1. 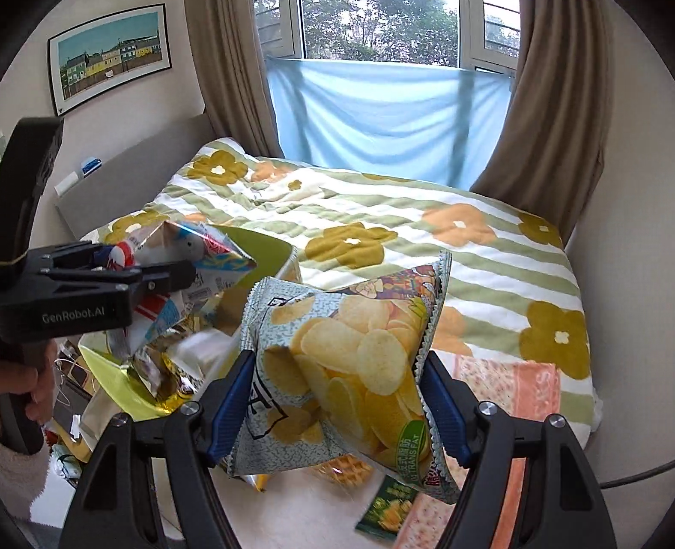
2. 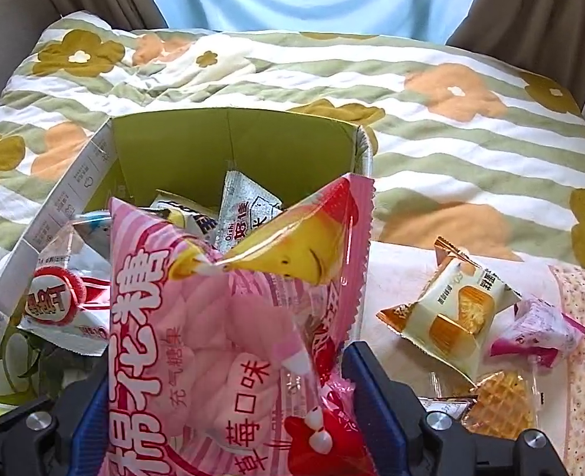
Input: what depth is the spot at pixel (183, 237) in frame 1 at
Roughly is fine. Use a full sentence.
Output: In camera coordinates, the spot at pixel (183, 237) in frame 1 has a depth of 15 centimetres.
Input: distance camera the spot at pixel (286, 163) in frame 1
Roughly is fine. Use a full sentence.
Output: The estimated depth of the spot at pixel (286, 163) in frame 1 from the camera is 131 centimetres.
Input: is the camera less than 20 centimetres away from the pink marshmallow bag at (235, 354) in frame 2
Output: yes
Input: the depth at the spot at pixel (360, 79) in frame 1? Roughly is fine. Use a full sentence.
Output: The distance from the camera to the spot at pixel (360, 79) in frame 1 comes out to 111 centimetres.
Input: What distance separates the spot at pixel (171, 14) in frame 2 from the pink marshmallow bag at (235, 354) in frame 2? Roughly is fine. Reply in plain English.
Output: Straight-line distance, the spot at pixel (171, 14) in frame 2 to the pink marshmallow bag at (235, 354) in frame 2: 158 centimetres.
